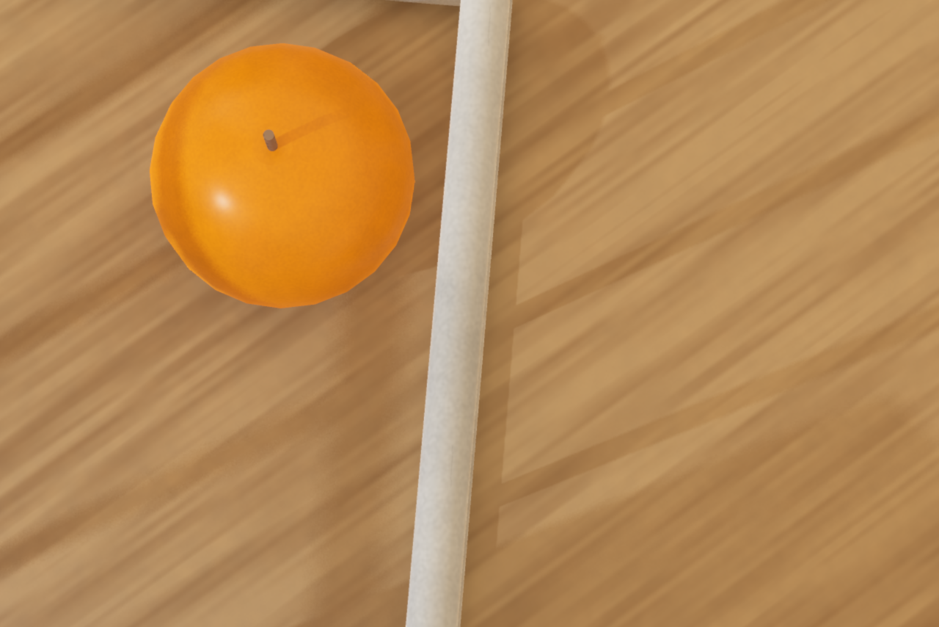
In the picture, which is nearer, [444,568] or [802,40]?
[444,568]

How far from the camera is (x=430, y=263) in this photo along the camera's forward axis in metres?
0.542

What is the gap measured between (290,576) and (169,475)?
0.132 ft

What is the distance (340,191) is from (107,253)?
84 millimetres

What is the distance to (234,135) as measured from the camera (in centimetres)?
48.7

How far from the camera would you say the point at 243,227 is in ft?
1.600

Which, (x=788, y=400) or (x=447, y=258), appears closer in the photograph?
(x=447, y=258)

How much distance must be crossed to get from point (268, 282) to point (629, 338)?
0.325 feet

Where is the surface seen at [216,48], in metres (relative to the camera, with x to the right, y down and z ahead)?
(-0.067, -0.070, 0.551)

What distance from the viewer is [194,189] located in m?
0.490

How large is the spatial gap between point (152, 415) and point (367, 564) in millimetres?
67

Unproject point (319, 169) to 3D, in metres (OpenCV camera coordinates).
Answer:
(-0.035, -0.033, 0.486)

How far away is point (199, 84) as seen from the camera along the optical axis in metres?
0.499

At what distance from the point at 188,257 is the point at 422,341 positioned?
69mm

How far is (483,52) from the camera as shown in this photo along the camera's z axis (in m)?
0.332

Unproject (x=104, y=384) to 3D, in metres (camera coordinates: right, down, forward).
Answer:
(-0.093, 0.018, 0.536)

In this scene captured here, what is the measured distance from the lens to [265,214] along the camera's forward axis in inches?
19.13

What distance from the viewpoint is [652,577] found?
528mm

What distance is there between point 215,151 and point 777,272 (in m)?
0.152

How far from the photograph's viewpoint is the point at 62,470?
0.532 metres

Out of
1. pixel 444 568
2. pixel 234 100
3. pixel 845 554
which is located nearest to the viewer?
pixel 444 568

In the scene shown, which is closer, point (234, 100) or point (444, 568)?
point (444, 568)

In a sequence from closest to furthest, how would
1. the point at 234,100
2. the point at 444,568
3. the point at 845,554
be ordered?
the point at 444,568 → the point at 234,100 → the point at 845,554
